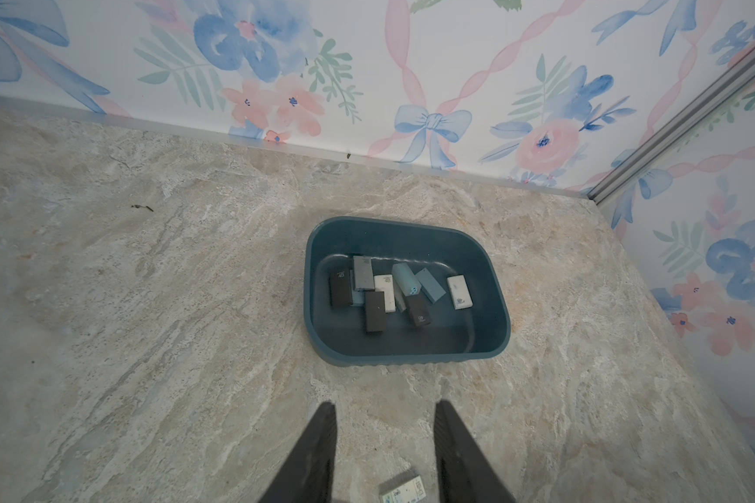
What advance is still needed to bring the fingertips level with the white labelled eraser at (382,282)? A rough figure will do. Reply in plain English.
Along where the gripper points, the separation between its tips and the white labelled eraser at (382,282) is 26 cm.

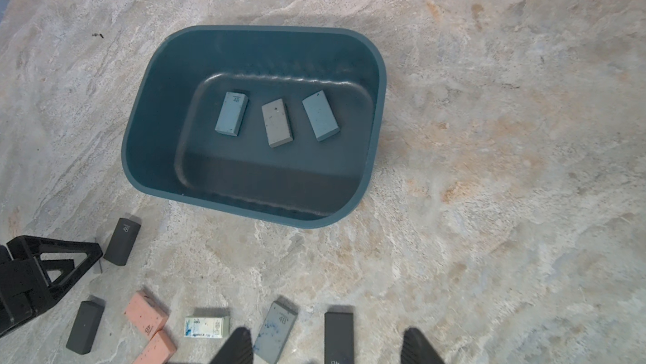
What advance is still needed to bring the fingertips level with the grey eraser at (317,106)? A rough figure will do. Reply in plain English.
Along where the gripper points, the separation between its tips and the grey eraser at (317,106) is 25 cm.

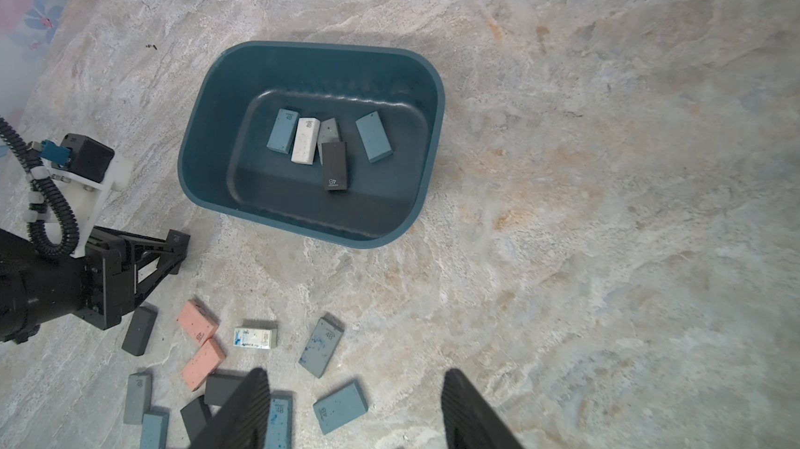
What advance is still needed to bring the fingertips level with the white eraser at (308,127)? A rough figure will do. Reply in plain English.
Along where the gripper points, the separation between its tips and the white eraser at (308,127) is 27 cm.

